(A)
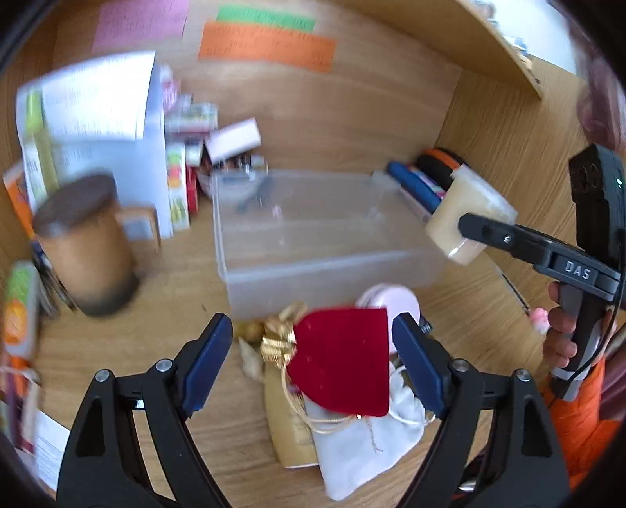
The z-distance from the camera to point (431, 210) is 0.398 metres.
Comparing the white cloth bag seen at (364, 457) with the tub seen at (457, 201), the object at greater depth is the tub.
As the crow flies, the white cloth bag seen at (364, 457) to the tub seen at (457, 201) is 0.192 metres.
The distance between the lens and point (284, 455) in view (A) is 0.115 metres.
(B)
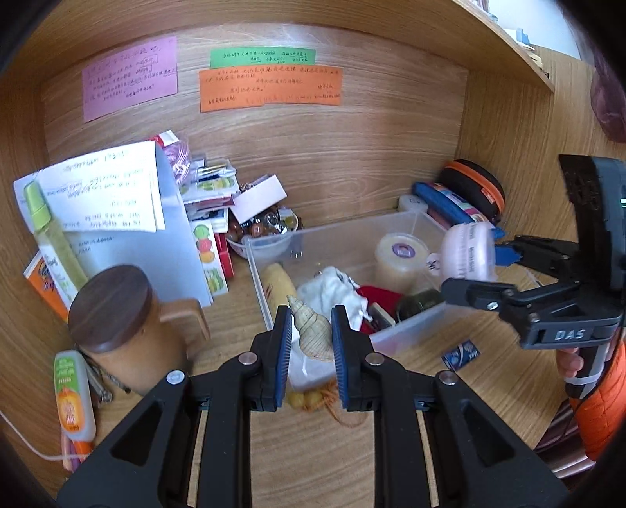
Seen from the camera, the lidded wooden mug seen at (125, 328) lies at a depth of 0.120 metres.
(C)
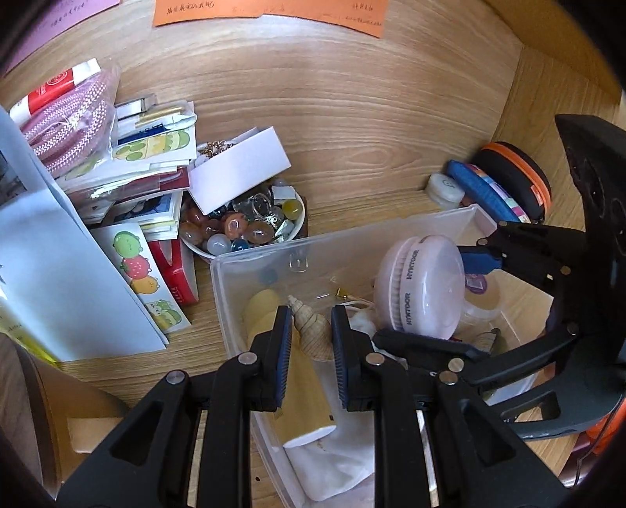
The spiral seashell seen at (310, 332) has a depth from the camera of 0.119 metres.
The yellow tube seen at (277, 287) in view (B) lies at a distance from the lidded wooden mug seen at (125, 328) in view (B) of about 0.157 metres.
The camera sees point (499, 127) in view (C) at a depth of 0.306 metres.
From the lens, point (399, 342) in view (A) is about 0.099 metres away.
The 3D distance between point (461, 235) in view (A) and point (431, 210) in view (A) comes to 0.282 metres.
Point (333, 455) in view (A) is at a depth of 0.110 metres.
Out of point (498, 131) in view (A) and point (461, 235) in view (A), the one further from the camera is point (498, 131) in view (A).
